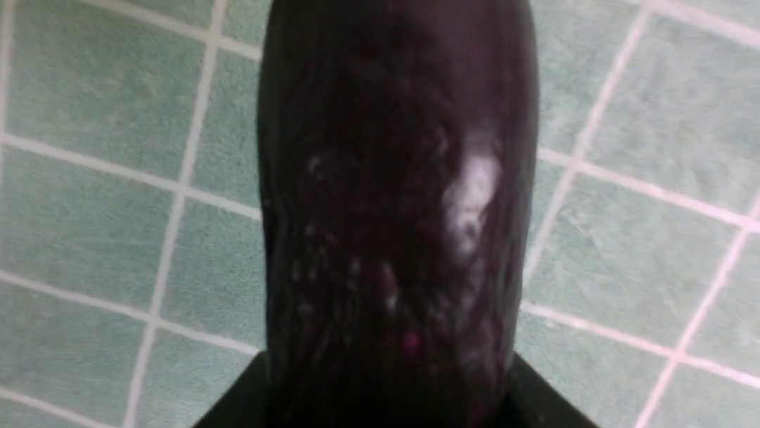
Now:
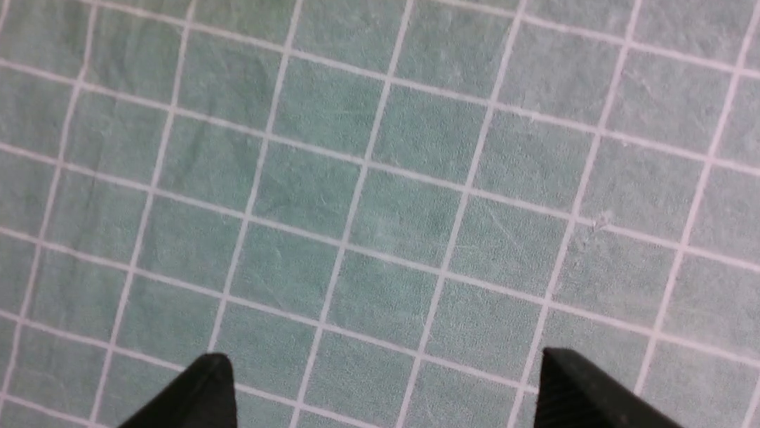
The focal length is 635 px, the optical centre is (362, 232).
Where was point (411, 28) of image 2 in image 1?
[215, 113]
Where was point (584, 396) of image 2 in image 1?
on the gripper
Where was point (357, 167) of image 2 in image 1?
[137, 326]
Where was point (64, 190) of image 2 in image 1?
out of view
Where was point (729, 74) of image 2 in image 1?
[731, 229]
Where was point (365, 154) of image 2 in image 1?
[148, 307]
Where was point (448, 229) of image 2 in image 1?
hidden
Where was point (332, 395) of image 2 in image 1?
out of view
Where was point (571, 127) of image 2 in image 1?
hidden
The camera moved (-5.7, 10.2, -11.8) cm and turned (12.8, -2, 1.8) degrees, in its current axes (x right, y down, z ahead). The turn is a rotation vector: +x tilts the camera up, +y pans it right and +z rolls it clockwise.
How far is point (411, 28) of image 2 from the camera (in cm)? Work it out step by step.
In image 1: (215, 113)
Lens distortion: small
Without the rotation = (215, 113) rotated by (-12.8, 2, -1.8) degrees = (239, 261)
Disparity in y = 261 - 28 = 233 px
Pixels from centre = 261 - 232 = 29 px
Depth = (focal length × move down - pixels from centre × move ahead) / disparity = (635 × 10.2 - 29 × (-11.8)) / 233 = (6477 - (-342.2)) / 233 = 6819.2 / 233 = 29.3 cm
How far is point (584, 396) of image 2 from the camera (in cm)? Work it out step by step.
In image 1: it moves with the camera, so can't triangulate
Estimated depth ≈ 9.4 cm
